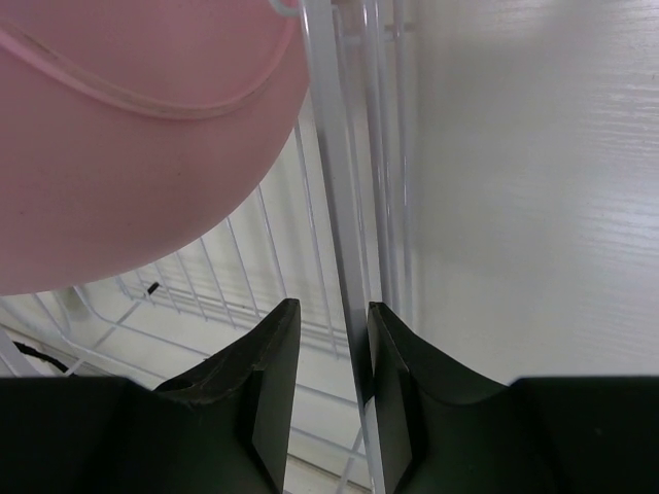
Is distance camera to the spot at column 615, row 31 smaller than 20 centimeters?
yes
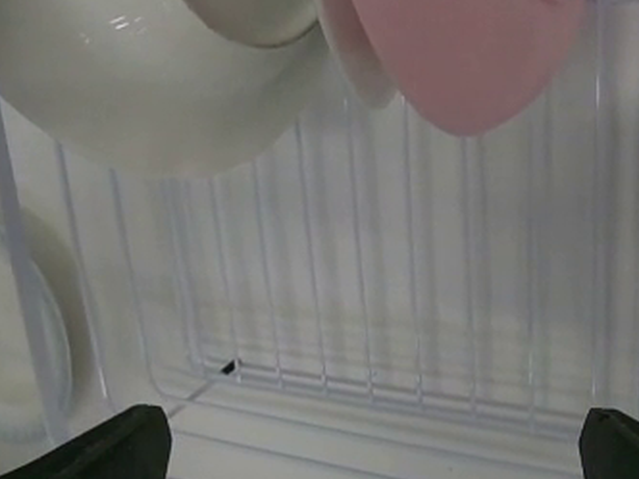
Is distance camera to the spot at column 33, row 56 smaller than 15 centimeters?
no
